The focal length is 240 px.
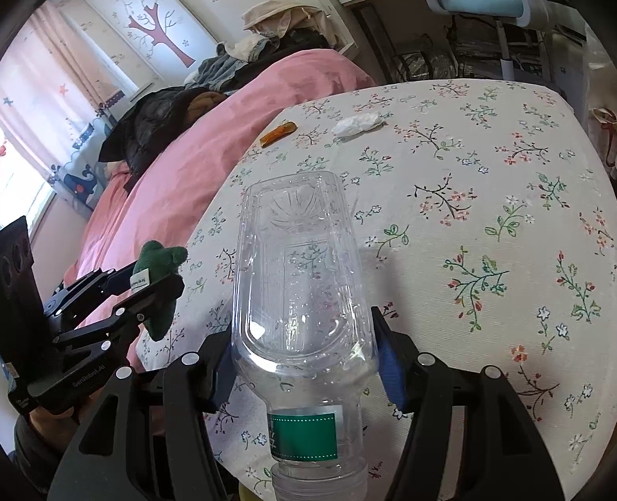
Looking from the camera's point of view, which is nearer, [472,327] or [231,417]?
[472,327]

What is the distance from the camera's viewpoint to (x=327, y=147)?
277 millimetres

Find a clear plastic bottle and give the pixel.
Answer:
(300, 270)

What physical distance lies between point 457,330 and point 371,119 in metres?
0.239

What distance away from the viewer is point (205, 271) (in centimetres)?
26.4

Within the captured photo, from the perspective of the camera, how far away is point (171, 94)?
732 mm

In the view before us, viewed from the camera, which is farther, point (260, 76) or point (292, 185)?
point (260, 76)

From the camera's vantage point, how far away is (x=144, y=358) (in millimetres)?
237

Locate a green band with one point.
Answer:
[303, 434]

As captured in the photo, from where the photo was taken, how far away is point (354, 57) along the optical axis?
0.733 m

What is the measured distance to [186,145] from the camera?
18.32 inches

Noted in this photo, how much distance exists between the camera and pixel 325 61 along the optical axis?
0.502 m

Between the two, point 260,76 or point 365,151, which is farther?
point 260,76

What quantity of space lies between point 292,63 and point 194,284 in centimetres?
59.1

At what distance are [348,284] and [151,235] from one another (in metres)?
0.369

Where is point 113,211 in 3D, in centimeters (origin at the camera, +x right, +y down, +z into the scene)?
(-89.9, -18.2, 84.0)

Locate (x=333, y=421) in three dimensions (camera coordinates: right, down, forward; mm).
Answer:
(8, 56, 65)

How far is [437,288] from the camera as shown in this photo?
0.444 feet

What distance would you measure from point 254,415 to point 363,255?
145 millimetres
